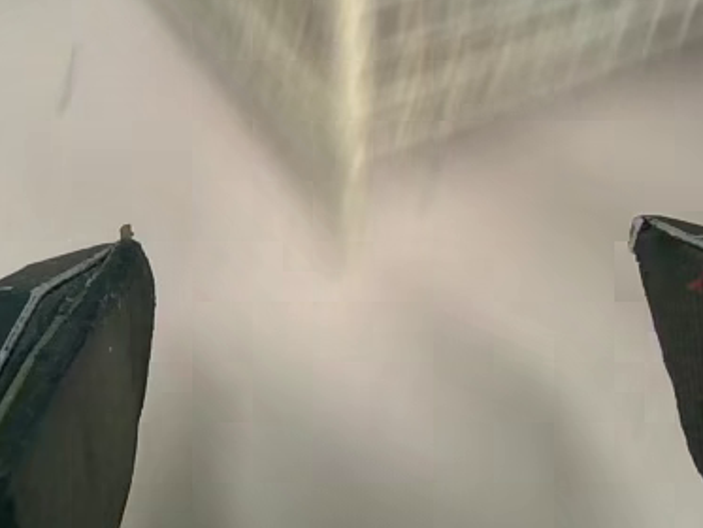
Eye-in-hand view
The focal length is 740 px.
How far into the scene is point (212, 149), counting from the camera?

20.5 cm.

How far into the scene is point (200, 65), counting from the camera?

23.6 cm.

How far into the scene is point (253, 249), counting from the camera?

18.0 cm.

How far into the scene is point (27, 302), counting from the camera?

7.1 cm.

